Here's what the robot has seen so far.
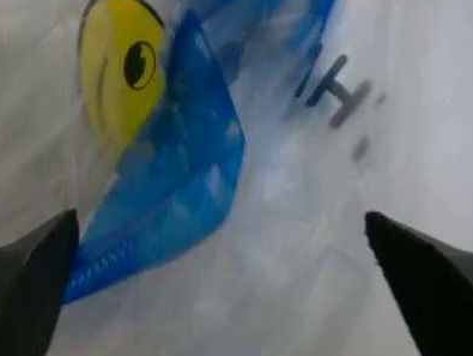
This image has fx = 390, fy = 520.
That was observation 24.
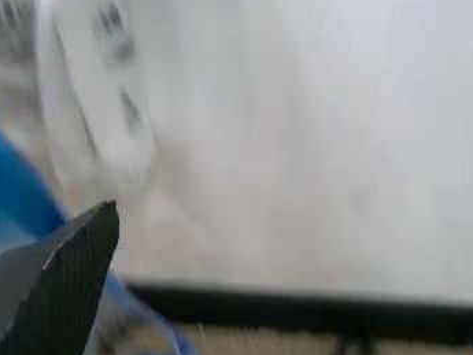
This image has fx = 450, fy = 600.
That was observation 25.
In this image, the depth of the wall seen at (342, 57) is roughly 48.0 cm.
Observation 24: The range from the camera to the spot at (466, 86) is 29.0 cm.
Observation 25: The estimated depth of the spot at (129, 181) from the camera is 45.8 cm.
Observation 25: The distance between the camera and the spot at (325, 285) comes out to 56.8 cm.
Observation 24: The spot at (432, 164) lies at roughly 29.5 cm from the camera.
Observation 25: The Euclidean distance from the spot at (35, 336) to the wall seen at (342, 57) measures 44.2 cm.
